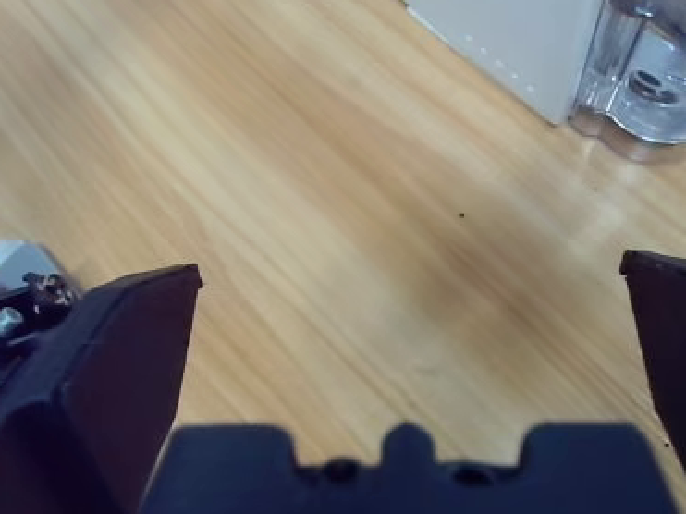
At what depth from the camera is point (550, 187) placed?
30.4 cm

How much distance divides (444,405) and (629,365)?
0.099 metres

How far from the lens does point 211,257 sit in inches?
13.57

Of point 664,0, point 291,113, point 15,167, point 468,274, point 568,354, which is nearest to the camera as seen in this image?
point 664,0

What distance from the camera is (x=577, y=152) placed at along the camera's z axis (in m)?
0.305

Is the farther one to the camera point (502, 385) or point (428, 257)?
point (428, 257)

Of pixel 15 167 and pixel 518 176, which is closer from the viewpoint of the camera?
pixel 518 176

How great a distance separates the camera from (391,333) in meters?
0.304

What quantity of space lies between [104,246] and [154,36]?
0.149 metres

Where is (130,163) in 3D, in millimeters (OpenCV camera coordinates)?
(-136, -59, 377)

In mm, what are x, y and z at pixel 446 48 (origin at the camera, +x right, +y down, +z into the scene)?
(64, -128, 344)

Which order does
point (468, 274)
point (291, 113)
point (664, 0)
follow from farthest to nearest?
point (291, 113) → point (468, 274) → point (664, 0)

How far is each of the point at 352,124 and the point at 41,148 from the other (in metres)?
0.213

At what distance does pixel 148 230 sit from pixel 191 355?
87 mm

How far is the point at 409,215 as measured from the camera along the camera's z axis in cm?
32.0

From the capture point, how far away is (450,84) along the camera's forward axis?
0.337 m

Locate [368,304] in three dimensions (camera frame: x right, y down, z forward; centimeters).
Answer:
(1.5, 2.7, 31.2)

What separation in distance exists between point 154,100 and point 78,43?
0.263ft

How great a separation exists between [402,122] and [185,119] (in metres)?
0.142

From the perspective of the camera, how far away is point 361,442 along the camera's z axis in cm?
29.1

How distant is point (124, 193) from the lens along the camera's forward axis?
372 mm

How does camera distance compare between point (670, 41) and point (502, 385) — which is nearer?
point (670, 41)

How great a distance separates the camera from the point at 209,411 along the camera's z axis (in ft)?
1.043
